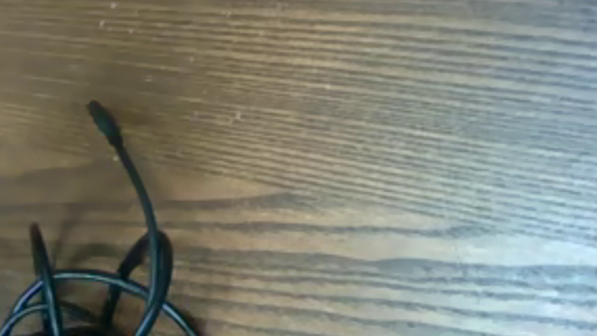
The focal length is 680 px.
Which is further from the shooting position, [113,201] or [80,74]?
[80,74]

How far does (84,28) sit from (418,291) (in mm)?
216

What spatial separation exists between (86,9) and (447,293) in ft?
0.757

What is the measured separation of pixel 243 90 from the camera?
30.4cm

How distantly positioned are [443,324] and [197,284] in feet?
0.350

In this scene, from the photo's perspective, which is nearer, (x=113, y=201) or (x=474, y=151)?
(x=474, y=151)

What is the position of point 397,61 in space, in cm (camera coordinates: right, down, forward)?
(3.8, -4.2, 27.9)

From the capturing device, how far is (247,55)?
0.306m

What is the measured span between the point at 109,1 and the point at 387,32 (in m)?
0.149

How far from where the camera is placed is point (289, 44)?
0.299m

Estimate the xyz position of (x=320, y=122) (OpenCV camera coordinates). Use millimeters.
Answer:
(8, -19, 287)

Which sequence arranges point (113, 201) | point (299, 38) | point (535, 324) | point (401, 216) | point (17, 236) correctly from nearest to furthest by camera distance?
point (535, 324) → point (401, 216) → point (299, 38) → point (113, 201) → point (17, 236)

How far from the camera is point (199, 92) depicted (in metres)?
0.313

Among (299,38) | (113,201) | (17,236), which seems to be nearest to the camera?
(299,38)

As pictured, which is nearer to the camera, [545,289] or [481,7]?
[545,289]

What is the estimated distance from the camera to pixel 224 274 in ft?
0.958

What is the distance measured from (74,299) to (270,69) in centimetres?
14.6

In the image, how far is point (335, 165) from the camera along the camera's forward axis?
28.1 cm

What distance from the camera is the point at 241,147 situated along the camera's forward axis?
300 mm

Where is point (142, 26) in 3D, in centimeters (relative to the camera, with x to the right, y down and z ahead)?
(-7.7, -7.0, 33.3)

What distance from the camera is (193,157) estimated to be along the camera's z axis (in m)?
0.309

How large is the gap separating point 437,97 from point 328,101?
44mm

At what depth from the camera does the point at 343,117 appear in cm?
28.4
